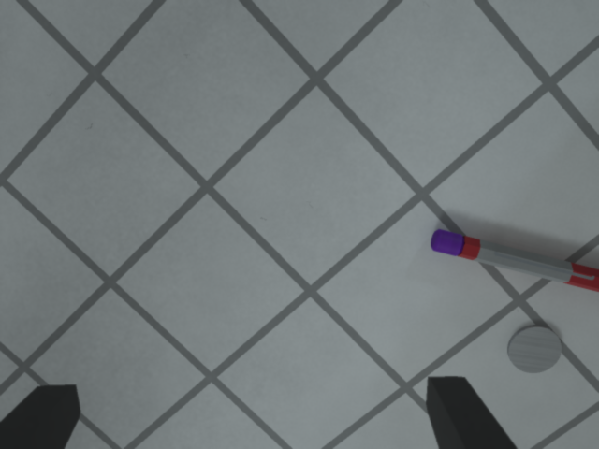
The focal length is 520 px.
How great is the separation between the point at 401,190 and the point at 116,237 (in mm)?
107

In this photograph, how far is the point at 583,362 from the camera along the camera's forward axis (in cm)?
19.7

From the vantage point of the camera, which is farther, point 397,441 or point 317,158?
point 397,441

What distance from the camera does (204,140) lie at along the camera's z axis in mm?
185

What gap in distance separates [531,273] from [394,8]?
0.103m

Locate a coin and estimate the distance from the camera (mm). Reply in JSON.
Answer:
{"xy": [534, 349], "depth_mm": 195}

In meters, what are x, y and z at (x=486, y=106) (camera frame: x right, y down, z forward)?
(0.063, -0.040, 0.176)

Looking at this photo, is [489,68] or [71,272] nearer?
[489,68]

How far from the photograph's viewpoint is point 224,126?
0.602 feet

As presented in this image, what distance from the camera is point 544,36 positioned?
0.170m

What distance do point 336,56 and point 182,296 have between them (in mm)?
105

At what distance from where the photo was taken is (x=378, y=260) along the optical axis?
192mm

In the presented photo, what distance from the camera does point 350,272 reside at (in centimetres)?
19.4

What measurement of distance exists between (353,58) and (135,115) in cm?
7.9

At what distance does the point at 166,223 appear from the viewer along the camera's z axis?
194mm

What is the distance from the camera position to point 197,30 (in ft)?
0.577

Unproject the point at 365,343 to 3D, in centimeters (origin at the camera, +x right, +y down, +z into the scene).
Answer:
(2.6, 4.6, 20.1)

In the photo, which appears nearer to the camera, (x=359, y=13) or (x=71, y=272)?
(x=359, y=13)

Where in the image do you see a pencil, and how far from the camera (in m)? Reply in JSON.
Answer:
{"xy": [515, 259], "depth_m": 0.181}
